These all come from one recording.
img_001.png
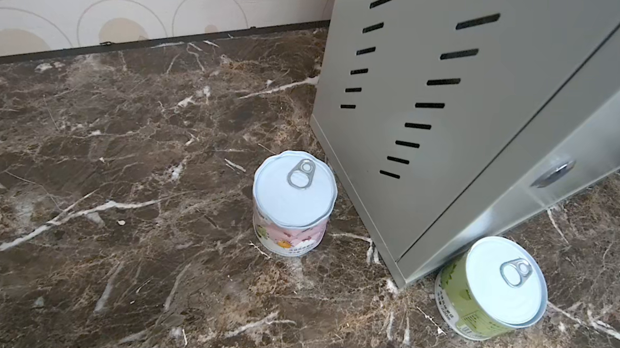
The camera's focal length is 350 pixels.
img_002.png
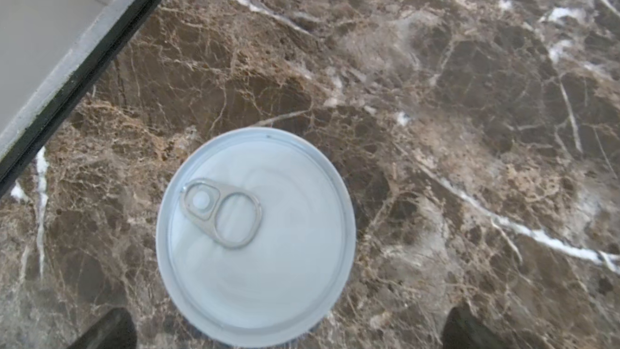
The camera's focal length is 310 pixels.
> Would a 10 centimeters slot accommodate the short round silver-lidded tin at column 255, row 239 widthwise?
Yep
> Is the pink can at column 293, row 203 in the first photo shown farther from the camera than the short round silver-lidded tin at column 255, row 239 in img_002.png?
Yep
